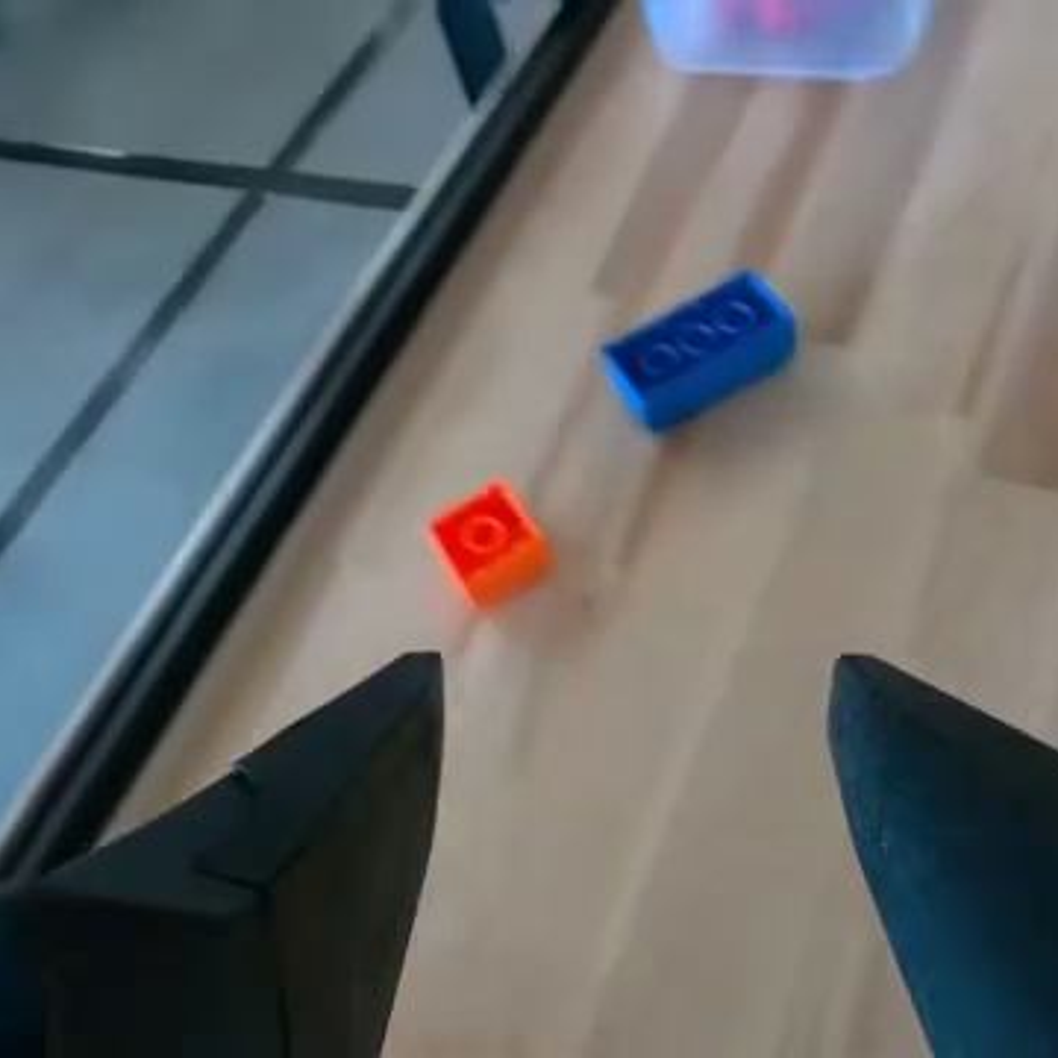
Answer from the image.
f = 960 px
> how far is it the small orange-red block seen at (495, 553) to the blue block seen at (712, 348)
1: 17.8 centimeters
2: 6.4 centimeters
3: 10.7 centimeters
3
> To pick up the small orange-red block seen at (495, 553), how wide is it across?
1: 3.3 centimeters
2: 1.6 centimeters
1
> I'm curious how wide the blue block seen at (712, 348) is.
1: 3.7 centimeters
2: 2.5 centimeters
1
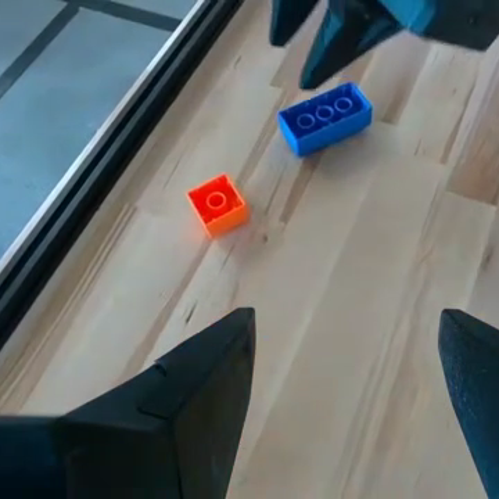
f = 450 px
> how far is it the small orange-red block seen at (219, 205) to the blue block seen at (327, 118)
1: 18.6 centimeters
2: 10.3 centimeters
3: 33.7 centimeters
2
